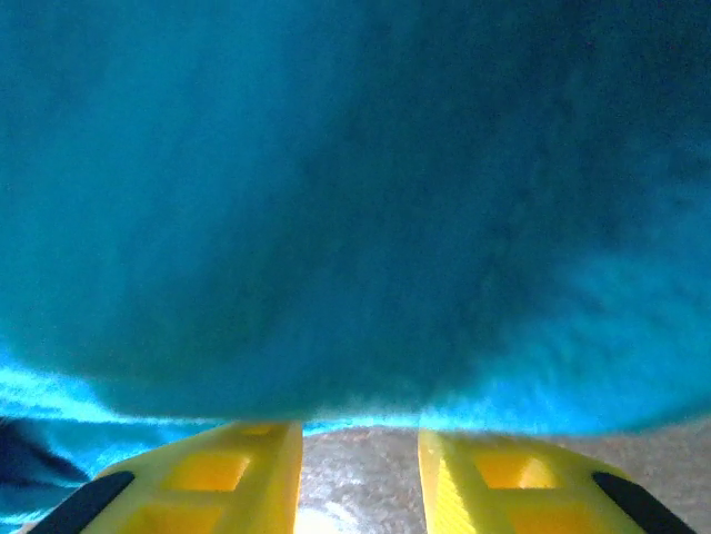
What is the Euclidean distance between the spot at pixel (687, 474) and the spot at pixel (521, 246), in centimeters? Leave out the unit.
6.3
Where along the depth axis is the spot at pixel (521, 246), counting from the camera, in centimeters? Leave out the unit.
7.0
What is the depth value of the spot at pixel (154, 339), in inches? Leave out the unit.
3.2
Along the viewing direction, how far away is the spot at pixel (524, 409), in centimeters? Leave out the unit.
7.7
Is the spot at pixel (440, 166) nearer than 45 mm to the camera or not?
no
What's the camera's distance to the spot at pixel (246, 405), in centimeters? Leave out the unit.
8.5
